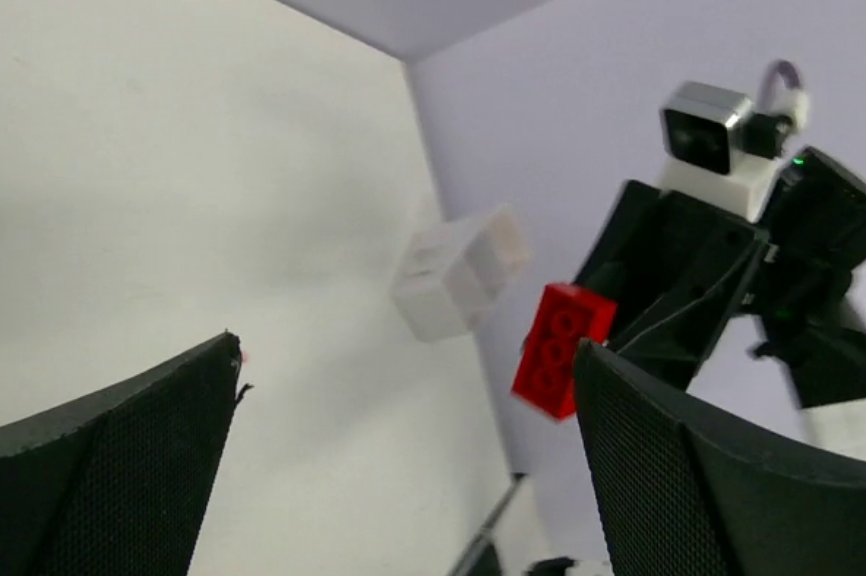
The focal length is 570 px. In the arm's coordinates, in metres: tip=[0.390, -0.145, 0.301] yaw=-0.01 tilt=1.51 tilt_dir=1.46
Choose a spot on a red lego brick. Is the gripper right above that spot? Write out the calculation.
Red lego brick: pixel (572, 313)
Where the gripper would land: left of the image
Gap right in the image ~ 0.136 m
Gap up in the image ~ 0.073 m
Image right, in the arm's axes = (cos(yaw), sin(yaw)) = (cos(-0.01), sin(-0.01)) = (1.000, -0.010)
Image up, in the arm's axes = (-sin(yaw), cos(yaw)) = (0.010, 1.000)
Move = gap right * image right + gap up * image up = 0.136 * (1.000, -0.010) + 0.073 * (0.010, 1.000) = (0.137, 0.072) m
Target = tip + move = (0.390, -0.145) + (0.137, 0.072) = (0.527, -0.073) m
Length of the move = sqrt(0.137**2 + 0.072**2) = 0.155 m
Lined up (within 0.02 m)? 0.155 >= 0.02, so no
